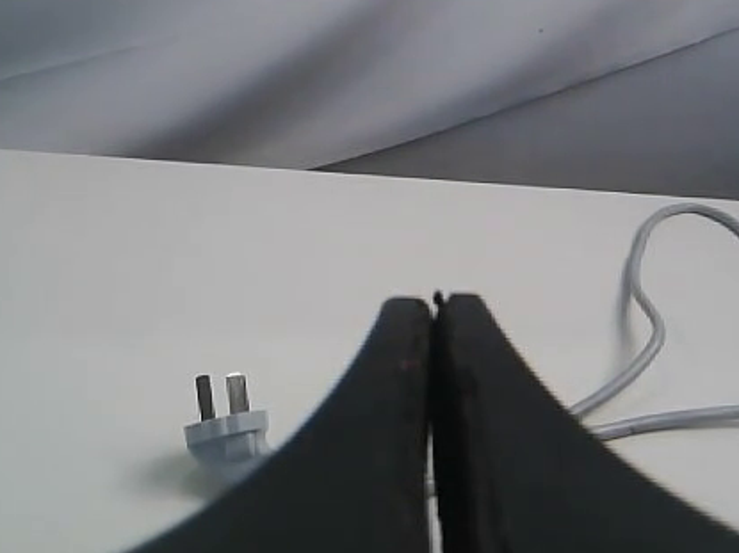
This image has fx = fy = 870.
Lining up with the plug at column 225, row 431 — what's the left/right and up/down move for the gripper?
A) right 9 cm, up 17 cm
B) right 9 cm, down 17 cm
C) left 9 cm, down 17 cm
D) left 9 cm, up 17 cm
C)
